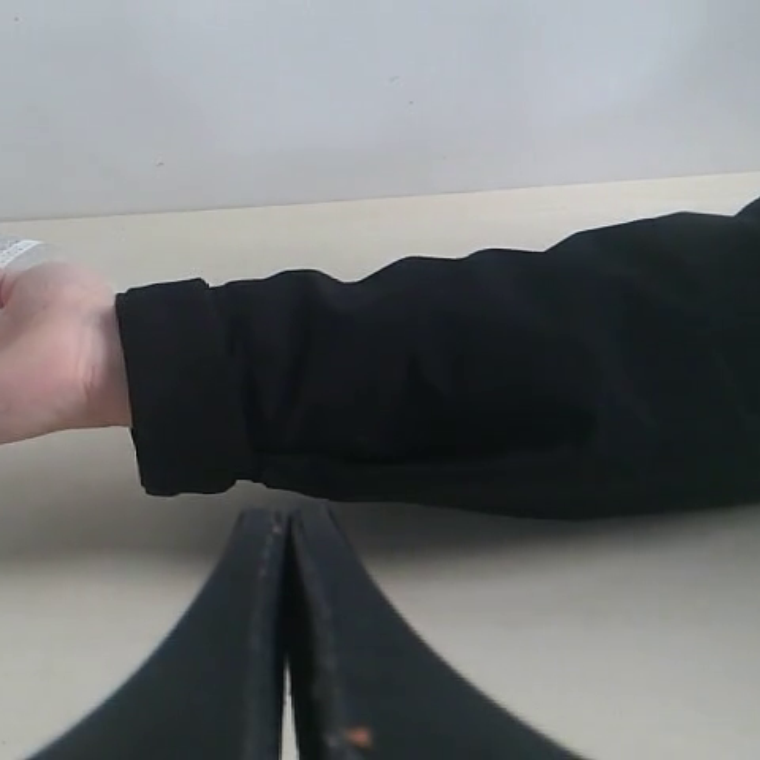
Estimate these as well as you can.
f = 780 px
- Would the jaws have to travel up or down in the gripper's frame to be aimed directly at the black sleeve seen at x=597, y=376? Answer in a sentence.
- To aim directly at the black sleeve seen at x=597, y=376, the end effector must shift, in its own frame, down.
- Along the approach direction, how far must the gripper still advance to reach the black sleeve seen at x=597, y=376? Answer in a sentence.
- The along-axis distance from the fingertips to the black sleeve works out to 14.7 centimetres.
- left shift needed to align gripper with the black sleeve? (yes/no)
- No
